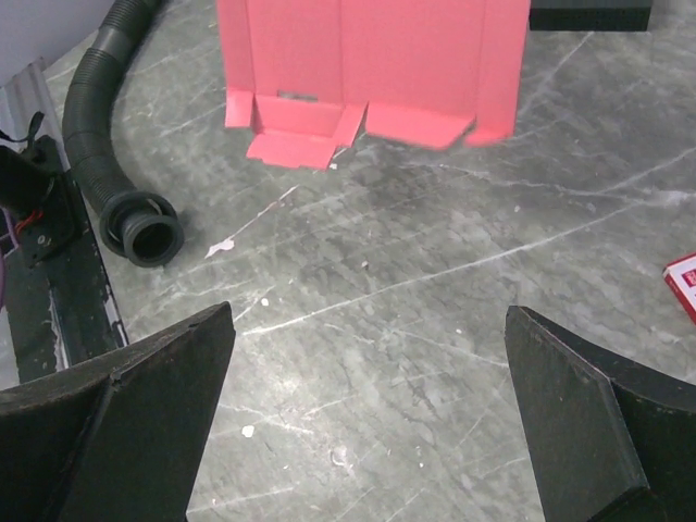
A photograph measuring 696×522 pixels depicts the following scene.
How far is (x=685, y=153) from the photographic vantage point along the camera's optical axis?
32.8 cm

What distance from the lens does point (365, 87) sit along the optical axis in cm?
29.8

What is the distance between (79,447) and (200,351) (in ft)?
0.16

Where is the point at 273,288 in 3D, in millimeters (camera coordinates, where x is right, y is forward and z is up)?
(-65, 422, -24)

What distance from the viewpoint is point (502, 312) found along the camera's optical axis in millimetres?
336

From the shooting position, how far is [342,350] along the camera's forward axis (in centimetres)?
37.3

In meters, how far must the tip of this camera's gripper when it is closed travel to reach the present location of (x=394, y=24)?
0.19

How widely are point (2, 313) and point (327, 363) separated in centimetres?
40.2

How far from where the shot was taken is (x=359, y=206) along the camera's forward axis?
42.3cm

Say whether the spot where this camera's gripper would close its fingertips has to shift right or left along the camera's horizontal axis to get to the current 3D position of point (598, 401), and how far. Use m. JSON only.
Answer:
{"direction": "right", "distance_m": 0.038}

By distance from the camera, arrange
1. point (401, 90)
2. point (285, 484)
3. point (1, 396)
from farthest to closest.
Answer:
point (285, 484) → point (401, 90) → point (1, 396)

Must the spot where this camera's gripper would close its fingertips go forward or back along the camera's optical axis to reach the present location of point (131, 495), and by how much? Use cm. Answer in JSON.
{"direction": "back", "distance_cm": 5.5}

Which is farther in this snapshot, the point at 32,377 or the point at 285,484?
the point at 32,377

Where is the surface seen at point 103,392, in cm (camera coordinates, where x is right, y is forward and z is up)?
(-4.3, 8.6, -2.3)

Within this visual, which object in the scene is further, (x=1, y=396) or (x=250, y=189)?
(x=250, y=189)

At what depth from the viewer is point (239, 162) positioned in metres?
0.50

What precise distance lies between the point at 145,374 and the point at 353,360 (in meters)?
0.28

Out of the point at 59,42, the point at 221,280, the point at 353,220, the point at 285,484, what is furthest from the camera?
the point at 59,42

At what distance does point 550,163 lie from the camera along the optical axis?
36.7 cm

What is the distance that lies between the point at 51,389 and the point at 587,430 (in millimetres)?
97

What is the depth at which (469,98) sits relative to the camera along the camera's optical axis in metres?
0.26

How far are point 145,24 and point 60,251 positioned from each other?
0.34m

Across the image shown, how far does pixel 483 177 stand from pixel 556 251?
0.09 metres

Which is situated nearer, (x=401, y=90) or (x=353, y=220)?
(x=401, y=90)

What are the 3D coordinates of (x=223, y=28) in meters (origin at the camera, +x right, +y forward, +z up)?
(-0.089, 0.345, 0.167)

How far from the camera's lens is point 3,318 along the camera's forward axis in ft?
1.77

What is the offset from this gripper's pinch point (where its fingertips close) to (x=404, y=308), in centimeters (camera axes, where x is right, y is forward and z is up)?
(3.7, 21.8, -1.9)
